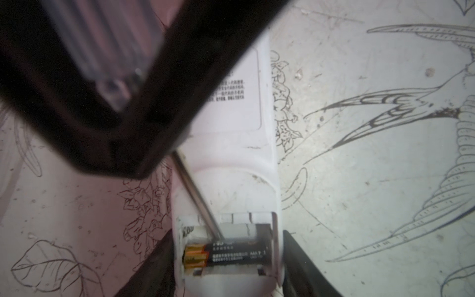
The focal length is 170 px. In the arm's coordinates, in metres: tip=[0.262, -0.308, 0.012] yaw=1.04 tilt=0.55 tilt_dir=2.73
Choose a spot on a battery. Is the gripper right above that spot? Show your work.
Battery: pixel (203, 255)
Spot straight below the gripper: (226, 241)
Gap right in the image ≈ -0.010 m
Gap up in the image ≈ -0.001 m
Image right, in the arm's axes = (cos(yaw), sin(yaw)) = (cos(1.04), sin(1.04)) = (0.506, 0.862)
Image up, in the arm's axes = (-sin(yaw), cos(yaw)) = (-0.862, 0.506)
Move = gap right * image right + gap up * image up = -0.010 * (0.506, 0.862) + (-0.001) * (-0.862, 0.506) = (-0.004, -0.009) m
Target = tip + move = (0.262, -0.308) + (-0.004, -0.009) = (0.258, -0.317) m
Distance to move = sqrt((-0.004)^2 + (-0.009)^2) = 0.010 m
Lined up (within 0.02 m)? 0.010 < 0.02, so yes
